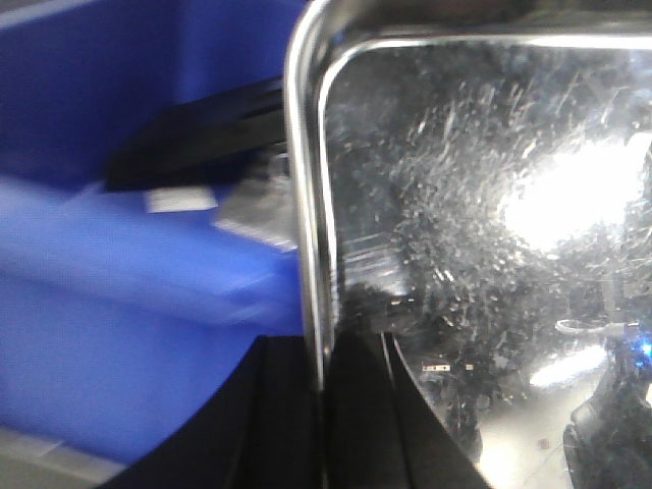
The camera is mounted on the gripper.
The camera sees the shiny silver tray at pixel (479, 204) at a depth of 17.2 centimetres.
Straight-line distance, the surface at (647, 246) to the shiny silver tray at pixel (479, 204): 5.4 centimetres.
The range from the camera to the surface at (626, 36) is 14.7 centimetres.
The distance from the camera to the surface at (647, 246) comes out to 16.5 centimetres.
